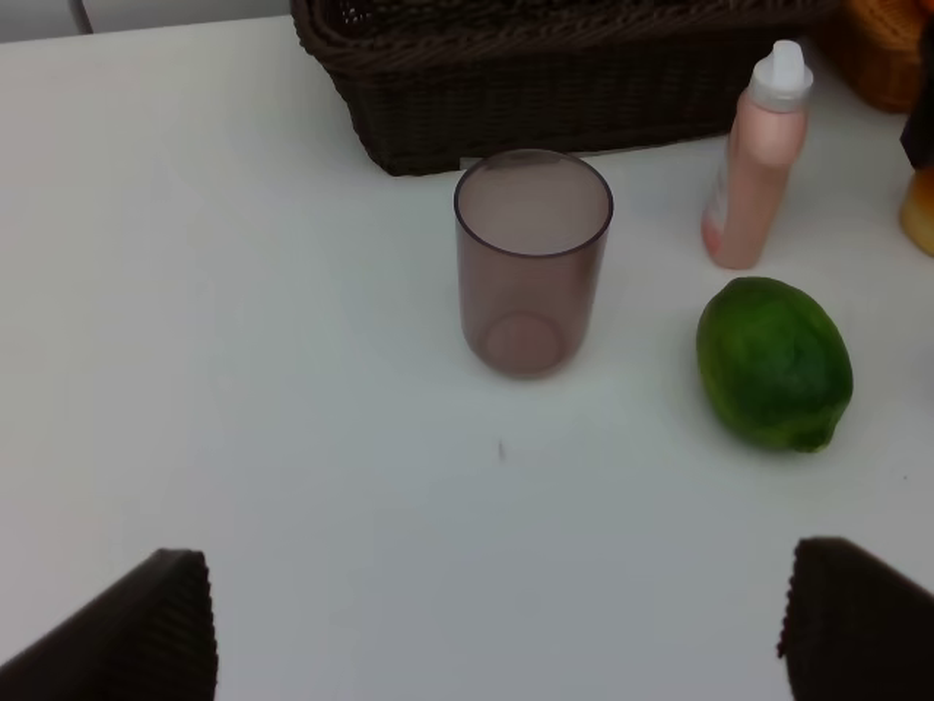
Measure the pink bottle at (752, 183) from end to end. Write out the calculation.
Real size ≈ 12.7 cm
Edges: (727, 266), (795, 43)
Size in the image = √((795 − 727)² + (266 − 43)²) = 233 px
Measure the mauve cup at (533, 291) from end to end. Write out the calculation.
Real size ≈ 11.4 cm
Edges: (533, 151), (533, 376)
Size in the image = 376 − 151 = 225 px
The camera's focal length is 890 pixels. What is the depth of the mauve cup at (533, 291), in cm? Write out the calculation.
Distance = focal length × real size ÷ size in the image = 890 × 11.4 ÷ 225 = 45.1 cm
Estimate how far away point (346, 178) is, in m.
0.569
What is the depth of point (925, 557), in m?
0.401
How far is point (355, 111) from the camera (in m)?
0.535
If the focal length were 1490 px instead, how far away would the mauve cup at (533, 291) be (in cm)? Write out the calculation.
Distance = focal length × real size ÷ size in the image = 1490 × 11.4 ÷ 225 = 75.5 cm
